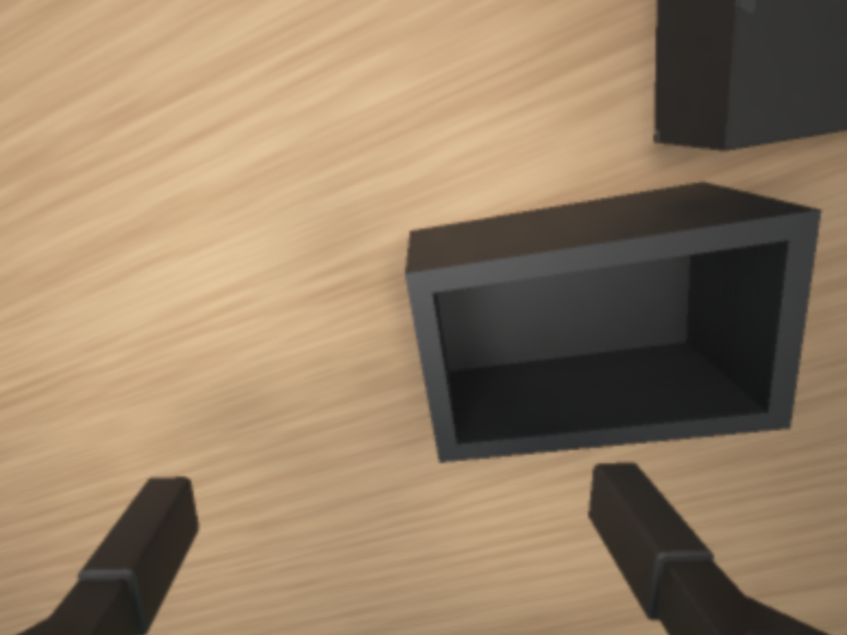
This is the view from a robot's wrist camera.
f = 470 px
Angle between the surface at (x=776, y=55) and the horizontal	0 degrees
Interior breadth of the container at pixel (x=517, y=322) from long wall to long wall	6.2 centimetres
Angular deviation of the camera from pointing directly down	24 degrees
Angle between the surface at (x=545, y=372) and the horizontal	90 degrees
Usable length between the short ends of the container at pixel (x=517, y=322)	10.7 centimetres
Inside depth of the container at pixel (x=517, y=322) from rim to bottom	5.4 centimetres
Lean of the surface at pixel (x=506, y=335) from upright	90 degrees
